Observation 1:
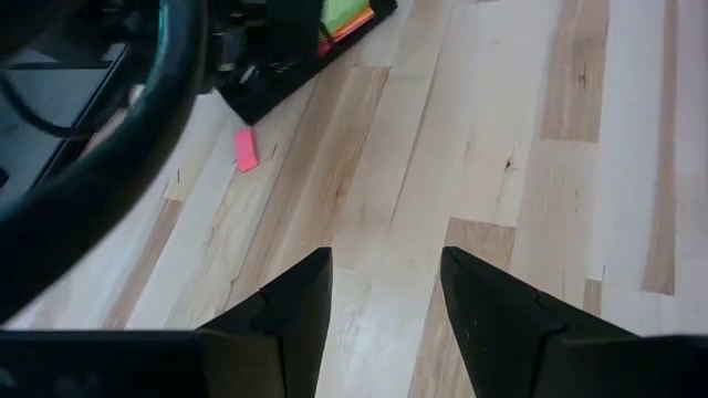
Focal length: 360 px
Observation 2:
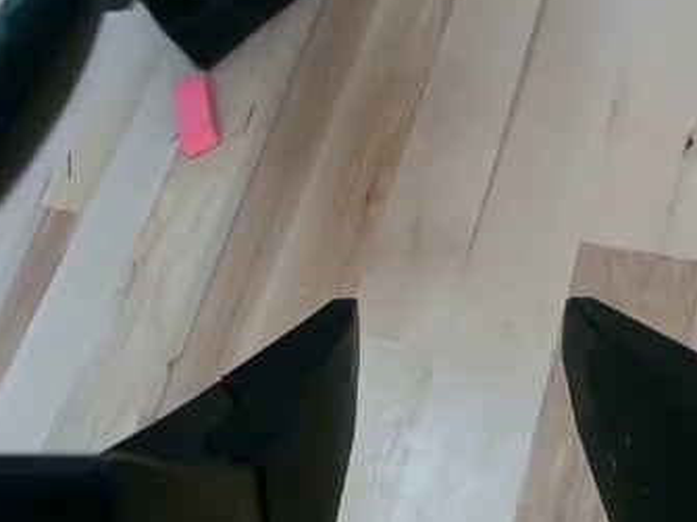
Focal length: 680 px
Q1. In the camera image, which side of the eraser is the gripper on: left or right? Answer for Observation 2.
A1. Right.

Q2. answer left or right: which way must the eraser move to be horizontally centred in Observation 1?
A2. Right.

